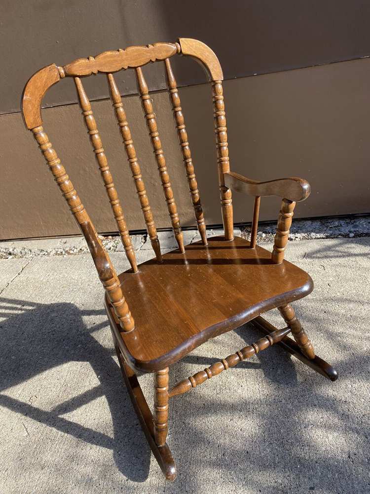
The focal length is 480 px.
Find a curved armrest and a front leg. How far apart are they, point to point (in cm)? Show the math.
Curved armrest: at (270, 187), depth ≈ 91.1 cm
Front leg: at (161, 406), depth ≈ 91.5 cm
Difference in the image plane ≈ 46.6 cm
Depth difference = 91.5 − 91.1 = 0.4 cm
Total distance = √(difference in the image plane² + depth difference²) = √(46.6² + 0.4²) = 46.6 cm
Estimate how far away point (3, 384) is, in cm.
119.0
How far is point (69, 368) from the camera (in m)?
1.21
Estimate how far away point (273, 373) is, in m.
1.10
